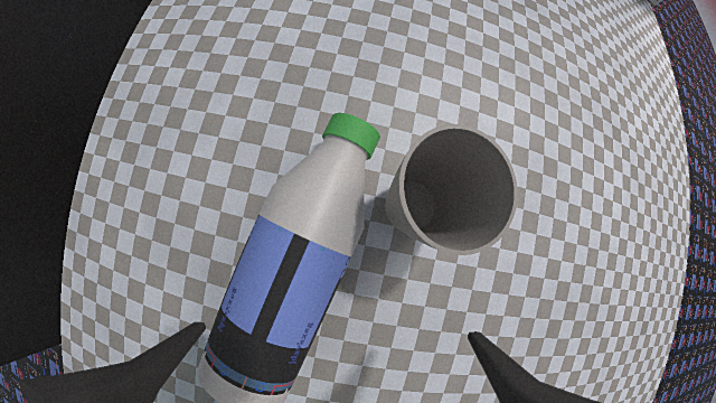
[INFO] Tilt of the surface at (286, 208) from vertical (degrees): 65
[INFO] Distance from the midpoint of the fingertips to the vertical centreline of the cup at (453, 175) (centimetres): 7.8
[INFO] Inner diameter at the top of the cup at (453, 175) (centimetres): 5.0
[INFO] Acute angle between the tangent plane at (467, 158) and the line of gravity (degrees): 6
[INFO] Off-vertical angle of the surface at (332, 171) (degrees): 67
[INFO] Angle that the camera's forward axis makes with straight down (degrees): 8
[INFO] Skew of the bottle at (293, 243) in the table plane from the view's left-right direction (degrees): 66
